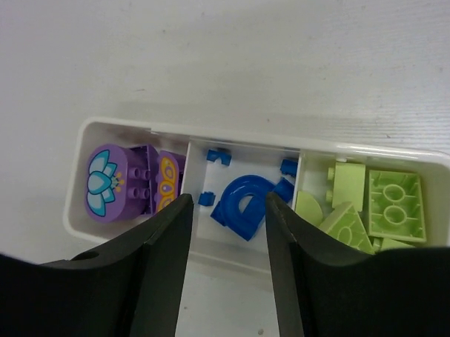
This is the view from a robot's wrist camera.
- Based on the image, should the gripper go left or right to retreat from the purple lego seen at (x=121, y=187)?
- Right
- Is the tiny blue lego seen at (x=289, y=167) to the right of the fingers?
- Yes
